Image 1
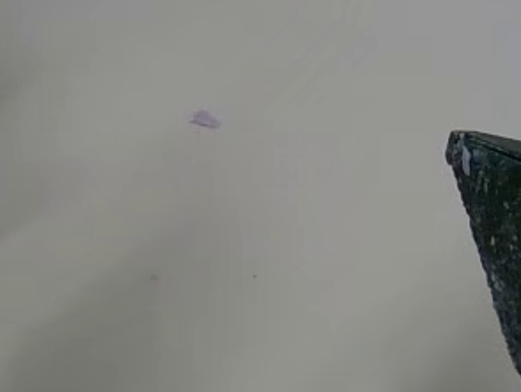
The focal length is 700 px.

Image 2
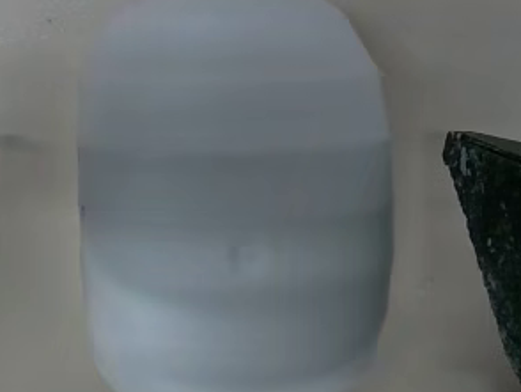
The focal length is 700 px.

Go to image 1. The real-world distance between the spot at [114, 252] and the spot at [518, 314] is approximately three inches.
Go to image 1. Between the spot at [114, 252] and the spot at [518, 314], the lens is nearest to the spot at [518, 314].
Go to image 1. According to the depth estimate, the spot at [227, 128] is seven inches from the camera.
